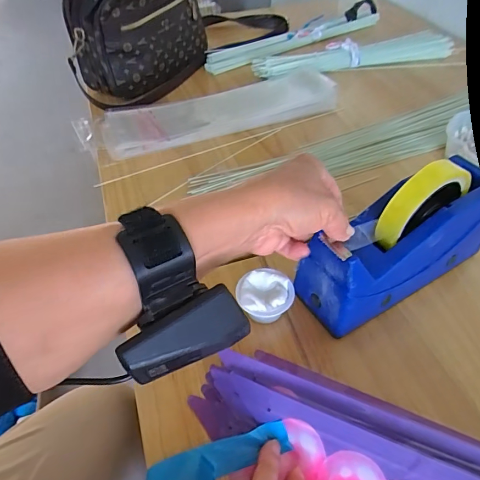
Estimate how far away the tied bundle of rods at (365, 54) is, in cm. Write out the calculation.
Opposite edges: (252, 65), (453, 41)
Actual span ≈ 37.5 cm
Apparent span = √((453 - 252)² + (65 - 41)²) = 202 px
Focal length ≈ 400 px
Distance from the camera = focal length × actual span / apparent span = 400 × 37.5 / 202 = 74.3 cm
